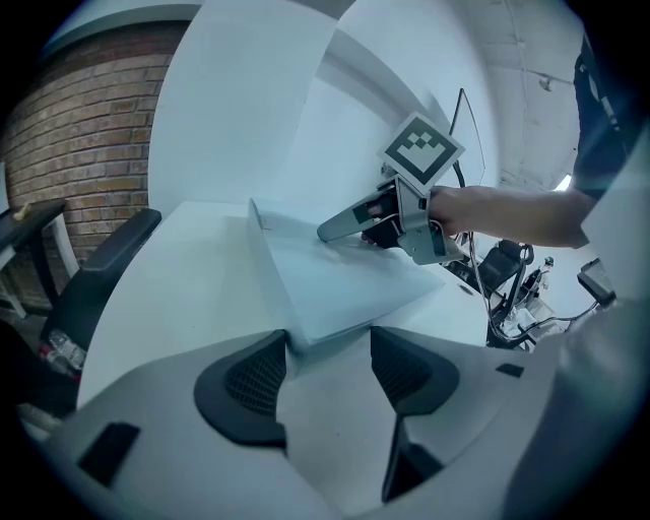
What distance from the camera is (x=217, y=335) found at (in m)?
0.108

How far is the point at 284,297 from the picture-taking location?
0.321ft

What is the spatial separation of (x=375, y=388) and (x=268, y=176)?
532 millimetres

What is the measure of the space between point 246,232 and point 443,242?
0.330 m

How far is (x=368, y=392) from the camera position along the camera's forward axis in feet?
0.348

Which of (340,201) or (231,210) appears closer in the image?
(231,210)

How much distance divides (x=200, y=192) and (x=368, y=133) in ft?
2.648

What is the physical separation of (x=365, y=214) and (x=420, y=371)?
0.504ft

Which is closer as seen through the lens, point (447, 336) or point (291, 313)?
point (291, 313)

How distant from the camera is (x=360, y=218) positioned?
0.173 metres

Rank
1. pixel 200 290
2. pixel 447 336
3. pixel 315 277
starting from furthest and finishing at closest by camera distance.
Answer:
1. pixel 447 336
2. pixel 200 290
3. pixel 315 277

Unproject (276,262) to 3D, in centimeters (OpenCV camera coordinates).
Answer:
(-3.8, 0.4, 11.2)

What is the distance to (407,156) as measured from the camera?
12.1 cm

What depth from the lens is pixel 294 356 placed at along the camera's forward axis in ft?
0.291

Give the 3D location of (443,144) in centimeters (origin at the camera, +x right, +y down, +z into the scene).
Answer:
(10.8, -10.5, 10.3)

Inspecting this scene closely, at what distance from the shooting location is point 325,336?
7.7 cm

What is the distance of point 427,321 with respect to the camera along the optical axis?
0.207 m
